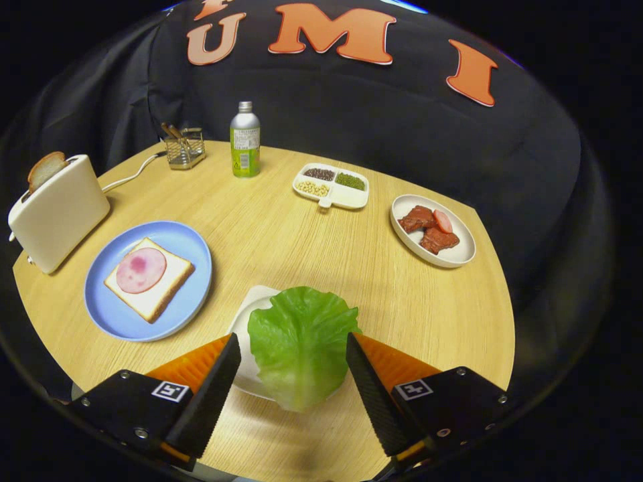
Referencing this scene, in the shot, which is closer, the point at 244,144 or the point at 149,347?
the point at 149,347

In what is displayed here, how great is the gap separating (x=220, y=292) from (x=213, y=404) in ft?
0.676

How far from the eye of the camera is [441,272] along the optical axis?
342mm

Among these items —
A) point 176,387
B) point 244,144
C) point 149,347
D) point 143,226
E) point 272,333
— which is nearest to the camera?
point 176,387

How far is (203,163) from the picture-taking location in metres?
0.519

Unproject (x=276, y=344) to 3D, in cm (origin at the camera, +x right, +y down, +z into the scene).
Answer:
(-3.0, 8.4, 13.7)

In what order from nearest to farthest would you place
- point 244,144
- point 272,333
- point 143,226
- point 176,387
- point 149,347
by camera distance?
1. point 176,387
2. point 272,333
3. point 149,347
4. point 143,226
5. point 244,144

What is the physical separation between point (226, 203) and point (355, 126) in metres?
0.451

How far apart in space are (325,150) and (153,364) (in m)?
0.729

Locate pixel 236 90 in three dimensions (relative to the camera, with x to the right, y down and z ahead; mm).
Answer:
(-276, -631, 563)

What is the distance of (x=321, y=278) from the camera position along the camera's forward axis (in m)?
0.297

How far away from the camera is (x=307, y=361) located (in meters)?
0.128

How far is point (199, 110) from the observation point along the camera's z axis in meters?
0.683

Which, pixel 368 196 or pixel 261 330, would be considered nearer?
pixel 261 330

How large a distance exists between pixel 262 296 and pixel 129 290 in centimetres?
17.8

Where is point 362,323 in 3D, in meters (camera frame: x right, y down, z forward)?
(0.053, 0.117, 0.256)

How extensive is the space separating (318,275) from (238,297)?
11.3 centimetres

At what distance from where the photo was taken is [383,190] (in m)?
0.505

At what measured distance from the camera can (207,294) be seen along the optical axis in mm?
225

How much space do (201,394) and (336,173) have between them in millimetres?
522

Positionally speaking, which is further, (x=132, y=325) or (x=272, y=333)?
(x=132, y=325)

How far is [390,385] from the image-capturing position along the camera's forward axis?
76mm

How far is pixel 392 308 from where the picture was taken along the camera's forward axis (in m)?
0.278
